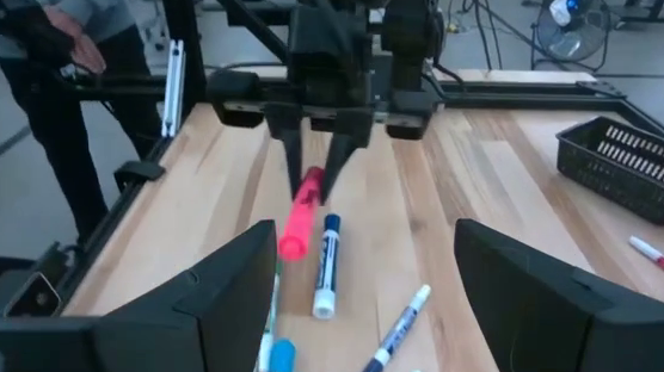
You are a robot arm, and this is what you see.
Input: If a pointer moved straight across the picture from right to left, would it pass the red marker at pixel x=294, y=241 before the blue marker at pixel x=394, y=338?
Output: no
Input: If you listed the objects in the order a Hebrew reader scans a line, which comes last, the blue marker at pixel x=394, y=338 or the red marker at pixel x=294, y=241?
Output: the red marker
